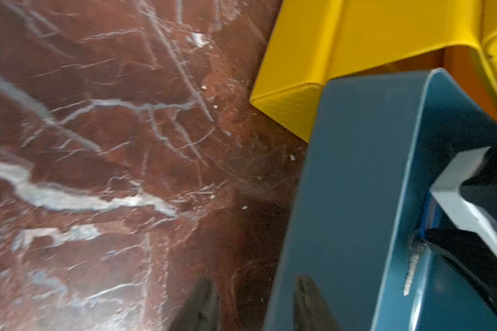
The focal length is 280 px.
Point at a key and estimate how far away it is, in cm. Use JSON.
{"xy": [419, 247], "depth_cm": 23.9}
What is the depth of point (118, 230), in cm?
16.4
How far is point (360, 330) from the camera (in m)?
0.11
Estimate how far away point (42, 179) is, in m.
0.14
